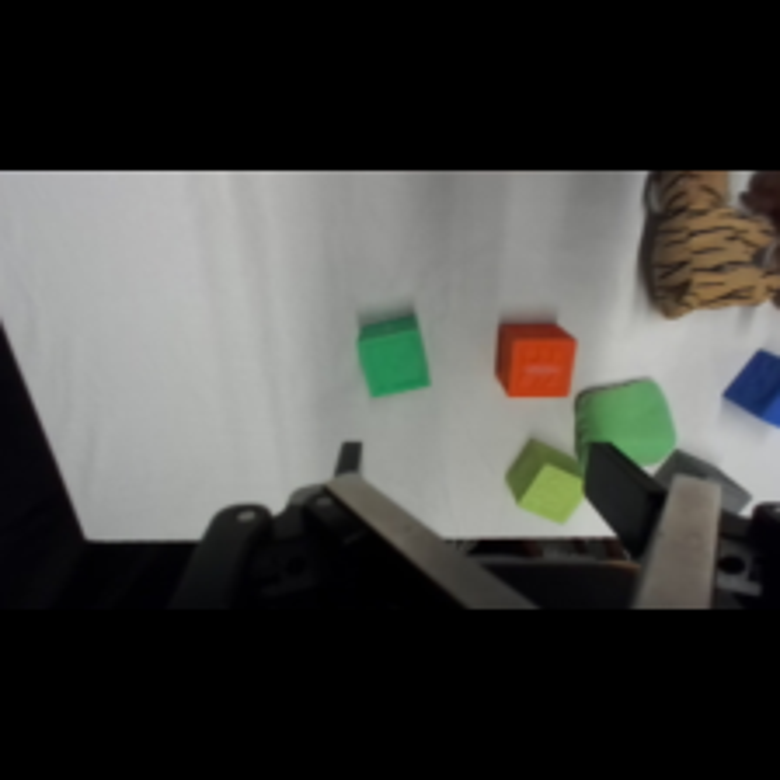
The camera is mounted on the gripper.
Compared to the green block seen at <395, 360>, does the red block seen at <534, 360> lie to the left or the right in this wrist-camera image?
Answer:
Right.
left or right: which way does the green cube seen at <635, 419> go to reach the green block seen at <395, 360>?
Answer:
Left.
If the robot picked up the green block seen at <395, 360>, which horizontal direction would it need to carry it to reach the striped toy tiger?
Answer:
Right.
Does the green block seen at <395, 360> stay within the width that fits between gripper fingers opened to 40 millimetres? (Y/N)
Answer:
N.
